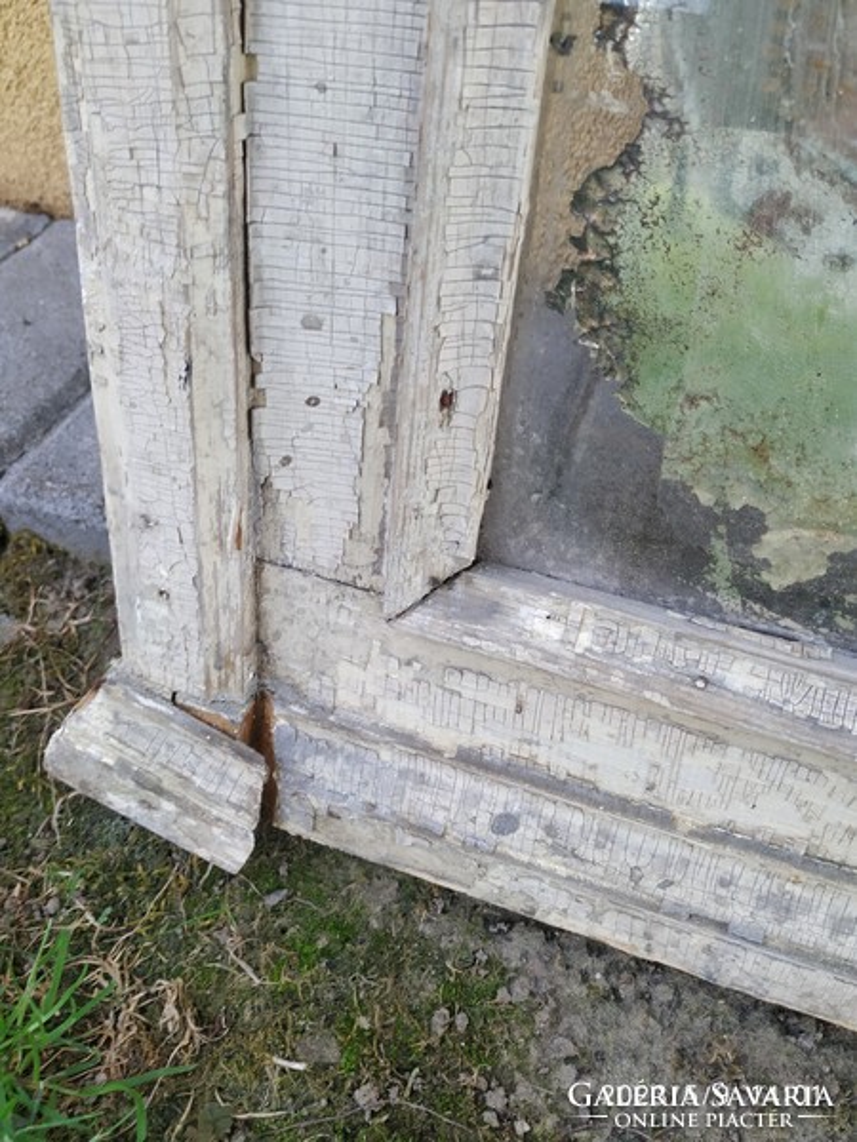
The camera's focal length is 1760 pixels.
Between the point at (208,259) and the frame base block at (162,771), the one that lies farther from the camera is the frame base block at (162,771).
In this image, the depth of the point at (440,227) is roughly 22.1 inches.
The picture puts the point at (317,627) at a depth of 26.3 inches.
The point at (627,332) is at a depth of 23.0 inches.
